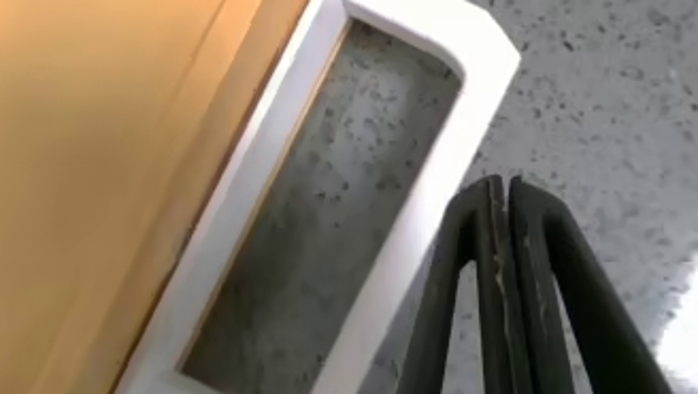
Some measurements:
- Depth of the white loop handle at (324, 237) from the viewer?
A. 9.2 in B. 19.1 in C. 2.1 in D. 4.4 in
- A
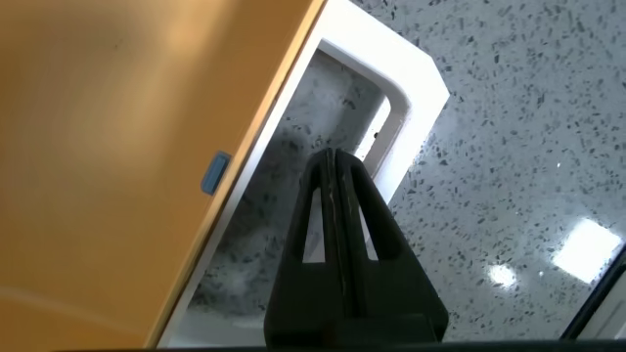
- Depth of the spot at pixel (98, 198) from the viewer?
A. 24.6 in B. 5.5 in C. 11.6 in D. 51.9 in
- B
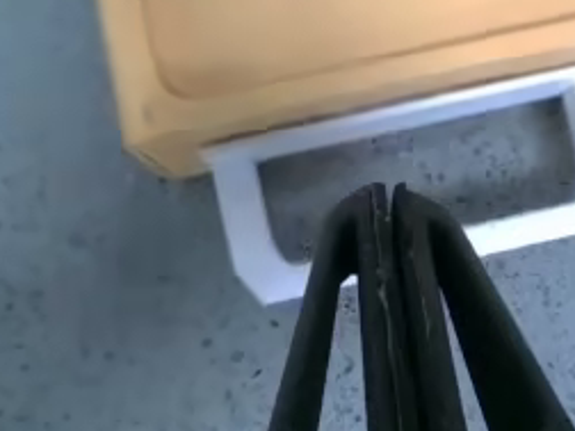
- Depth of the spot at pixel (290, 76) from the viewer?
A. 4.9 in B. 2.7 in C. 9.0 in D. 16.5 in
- C
